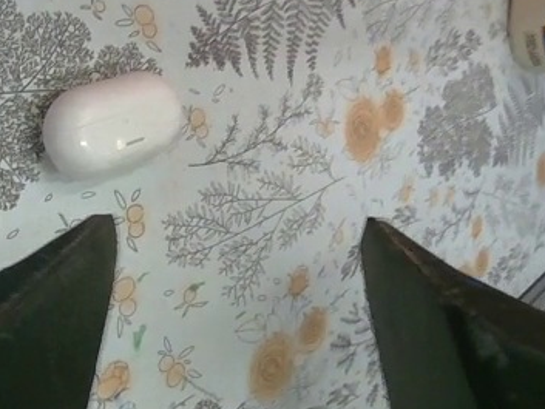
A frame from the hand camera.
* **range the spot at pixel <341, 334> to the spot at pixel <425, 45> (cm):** 24
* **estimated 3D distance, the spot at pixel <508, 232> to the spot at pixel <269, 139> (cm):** 38
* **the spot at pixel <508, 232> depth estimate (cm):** 64
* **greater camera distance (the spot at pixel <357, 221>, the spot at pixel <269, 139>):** spot at pixel <357, 221>
